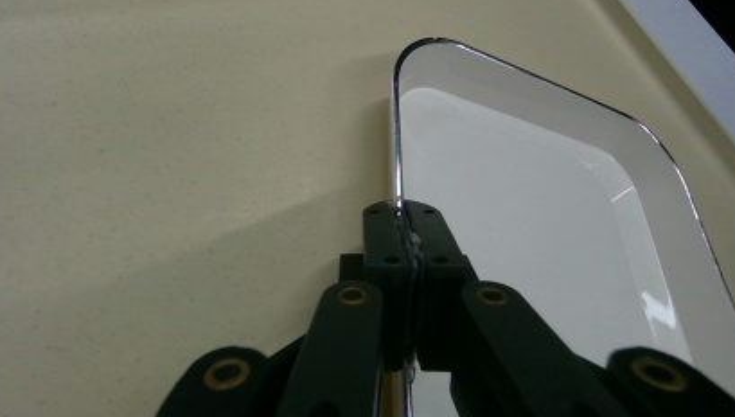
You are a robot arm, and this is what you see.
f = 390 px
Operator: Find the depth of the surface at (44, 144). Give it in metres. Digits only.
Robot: 0.097
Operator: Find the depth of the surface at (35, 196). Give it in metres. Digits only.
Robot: 0.091
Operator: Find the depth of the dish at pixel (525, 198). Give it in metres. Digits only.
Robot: 0.153
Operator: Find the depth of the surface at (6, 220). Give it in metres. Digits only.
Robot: 0.087
